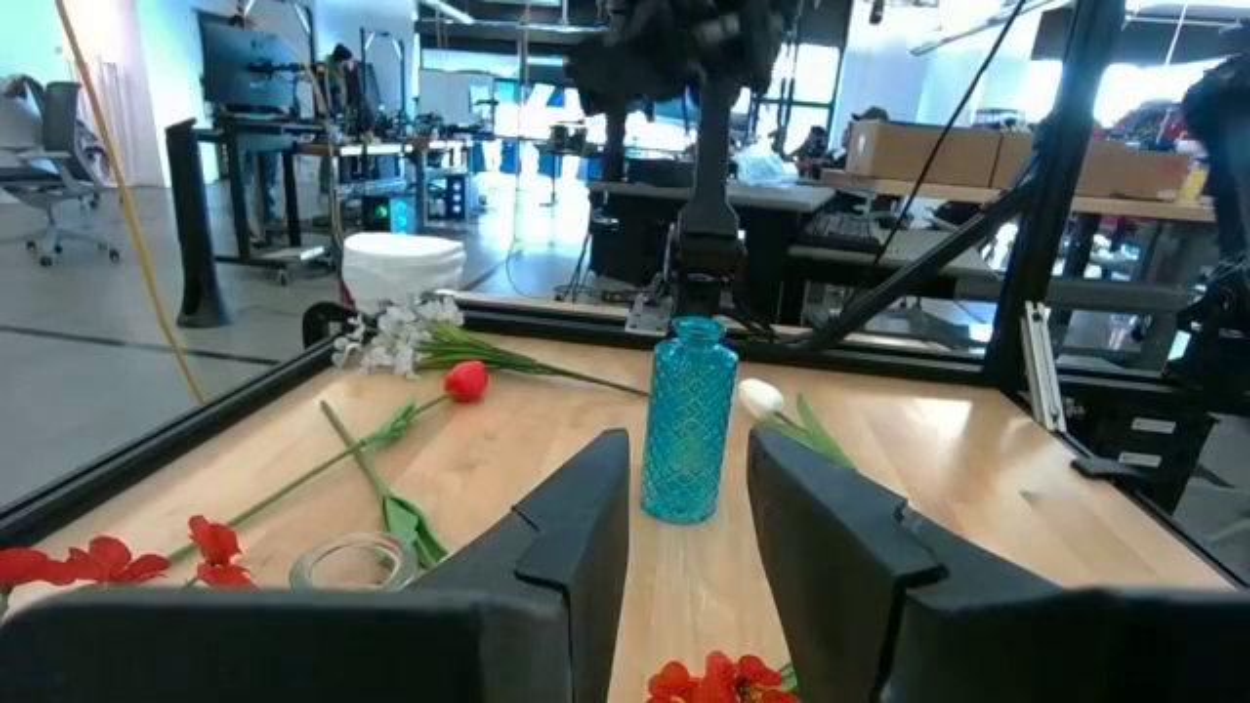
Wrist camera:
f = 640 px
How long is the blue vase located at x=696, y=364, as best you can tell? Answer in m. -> 0.136 m
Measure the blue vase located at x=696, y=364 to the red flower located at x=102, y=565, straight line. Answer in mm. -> 296 mm
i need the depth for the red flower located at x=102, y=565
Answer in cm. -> 24.1 cm
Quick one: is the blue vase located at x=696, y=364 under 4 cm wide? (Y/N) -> N
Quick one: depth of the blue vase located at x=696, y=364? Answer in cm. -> 39.1 cm
